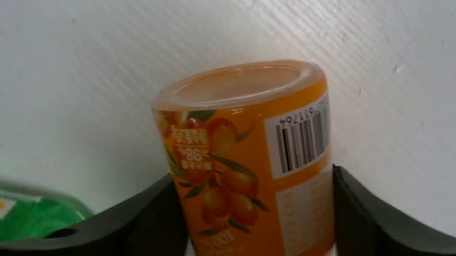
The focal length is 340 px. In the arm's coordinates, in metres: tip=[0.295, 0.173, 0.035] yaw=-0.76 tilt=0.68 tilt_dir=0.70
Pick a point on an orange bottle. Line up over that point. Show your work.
Orange bottle: pixel (244, 139)
Where the gripper would land: (264, 172)
Error right in the image ≈ -0.007 m
Error up in the image ≈ 0.025 m
Image right, in the arm's axes = (cos(yaw), sin(yaw)) = (cos(-0.76), sin(-0.76)) = (0.725, -0.689)
Image up, in the arm's axes = (-sin(yaw), cos(yaw)) = (0.689, 0.725)
Move = error right × image right + error up × image up = -0.007 × (0.725, -0.689) + 0.025 × (0.689, 0.725) = (0.012, 0.023) m
Target = tip + move = (0.295, 0.173) + (0.012, 0.023) = (0.307, 0.196) m
Distance to move = √(0.012² + 0.023²) = 0.026 m
Already lined up (within 0.02 m)? 0.026 ≥ 0.02, so no
